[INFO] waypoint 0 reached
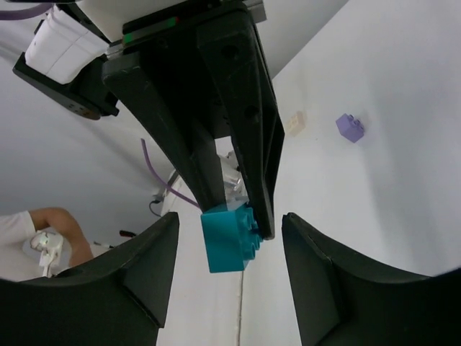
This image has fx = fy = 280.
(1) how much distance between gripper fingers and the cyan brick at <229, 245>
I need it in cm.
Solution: 1.4 centimeters.
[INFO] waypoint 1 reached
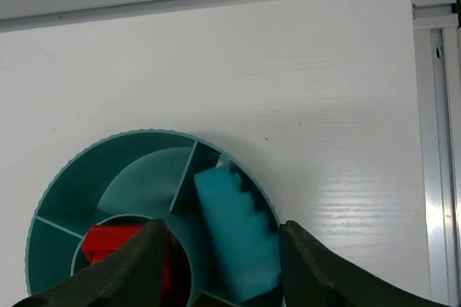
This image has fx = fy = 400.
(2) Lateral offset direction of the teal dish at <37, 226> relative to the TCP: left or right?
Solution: Left.
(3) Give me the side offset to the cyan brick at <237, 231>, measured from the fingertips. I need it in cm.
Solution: Right 0.7 centimeters.
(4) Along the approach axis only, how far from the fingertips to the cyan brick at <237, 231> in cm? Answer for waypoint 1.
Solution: 1.9 centimeters.
